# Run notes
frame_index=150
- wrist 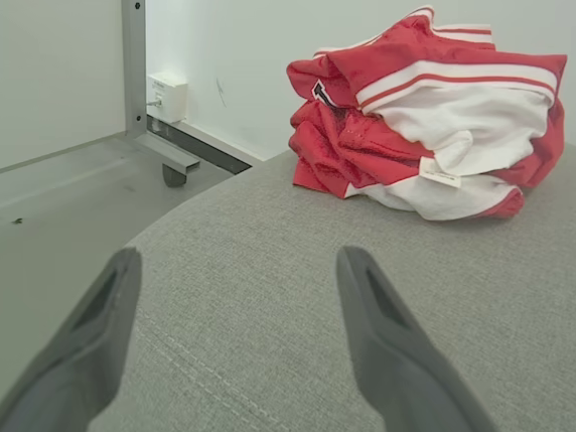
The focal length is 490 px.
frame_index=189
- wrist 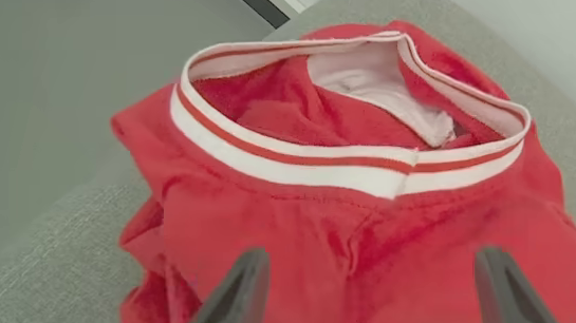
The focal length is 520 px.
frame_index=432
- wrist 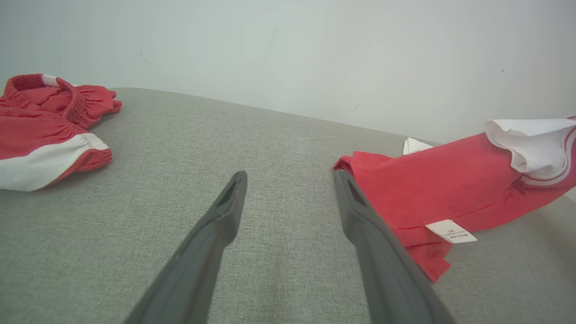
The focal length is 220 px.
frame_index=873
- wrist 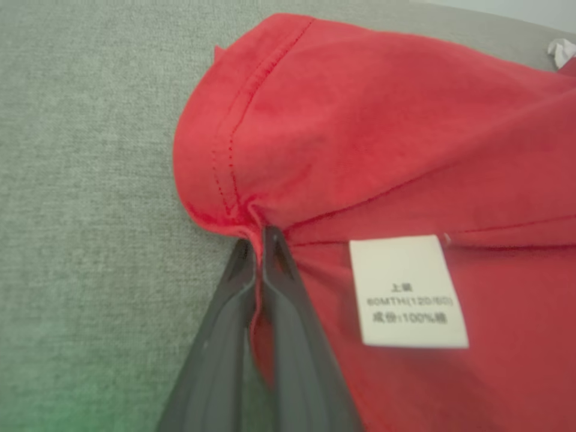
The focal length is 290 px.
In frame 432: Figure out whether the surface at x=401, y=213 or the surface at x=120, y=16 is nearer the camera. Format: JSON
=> {"result": "surface at x=401, y=213"}
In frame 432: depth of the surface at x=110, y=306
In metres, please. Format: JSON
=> {"result_m": 0.134}
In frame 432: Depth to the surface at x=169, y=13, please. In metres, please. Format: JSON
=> {"result_m": 0.487}
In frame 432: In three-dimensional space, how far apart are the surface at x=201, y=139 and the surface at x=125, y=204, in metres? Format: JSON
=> {"result_m": 0.125}
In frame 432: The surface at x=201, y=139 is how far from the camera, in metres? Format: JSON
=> {"result_m": 0.286}
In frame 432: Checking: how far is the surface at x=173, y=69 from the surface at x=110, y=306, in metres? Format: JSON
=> {"result_m": 0.578}
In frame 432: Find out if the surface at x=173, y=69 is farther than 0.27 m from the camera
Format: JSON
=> {"result": true}
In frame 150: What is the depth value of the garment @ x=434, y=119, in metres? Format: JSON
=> {"result_m": 0.322}
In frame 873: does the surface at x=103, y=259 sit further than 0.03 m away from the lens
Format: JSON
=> {"result": true}
